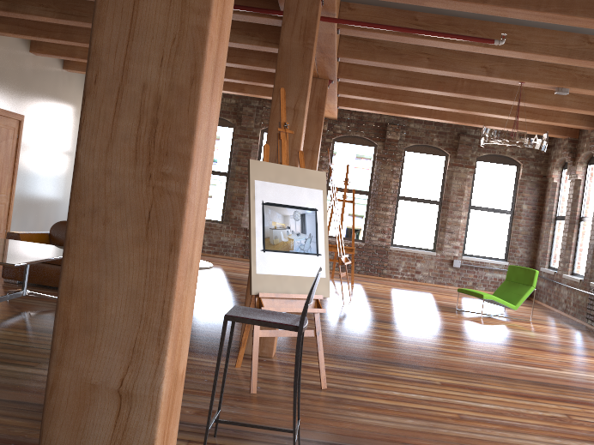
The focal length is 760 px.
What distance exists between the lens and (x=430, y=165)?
51.0 feet

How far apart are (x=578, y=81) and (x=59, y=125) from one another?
918cm

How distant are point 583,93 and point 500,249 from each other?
21.8ft

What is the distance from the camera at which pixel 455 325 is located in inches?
386

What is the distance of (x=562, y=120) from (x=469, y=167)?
3504 millimetres

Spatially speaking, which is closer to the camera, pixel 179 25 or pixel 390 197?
pixel 179 25

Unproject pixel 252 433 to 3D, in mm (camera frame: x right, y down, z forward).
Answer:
(-244, 1173, 4236)

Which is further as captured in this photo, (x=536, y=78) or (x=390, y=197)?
(x=390, y=197)

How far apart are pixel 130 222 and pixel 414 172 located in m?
14.0

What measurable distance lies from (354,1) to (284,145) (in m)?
2.69

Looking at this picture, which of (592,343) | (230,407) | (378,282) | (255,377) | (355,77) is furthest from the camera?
(378,282)

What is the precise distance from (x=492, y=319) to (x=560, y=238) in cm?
409

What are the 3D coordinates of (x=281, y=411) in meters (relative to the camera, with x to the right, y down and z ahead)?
(-0.09, 1.18, 4.76)

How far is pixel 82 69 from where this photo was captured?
1379cm

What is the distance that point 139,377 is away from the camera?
6.24ft

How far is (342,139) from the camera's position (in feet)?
51.2

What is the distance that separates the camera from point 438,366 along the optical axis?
6.85 metres

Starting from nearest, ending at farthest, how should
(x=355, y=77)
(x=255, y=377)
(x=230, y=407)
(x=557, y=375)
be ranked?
1. (x=230, y=407)
2. (x=255, y=377)
3. (x=557, y=375)
4. (x=355, y=77)

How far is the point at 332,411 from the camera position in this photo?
193 inches

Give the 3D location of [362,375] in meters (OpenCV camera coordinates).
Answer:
(0.53, 1.23, 6.09)

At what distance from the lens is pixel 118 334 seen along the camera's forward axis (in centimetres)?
190

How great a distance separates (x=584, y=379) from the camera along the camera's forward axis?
7.12 meters

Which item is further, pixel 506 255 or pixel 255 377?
pixel 506 255
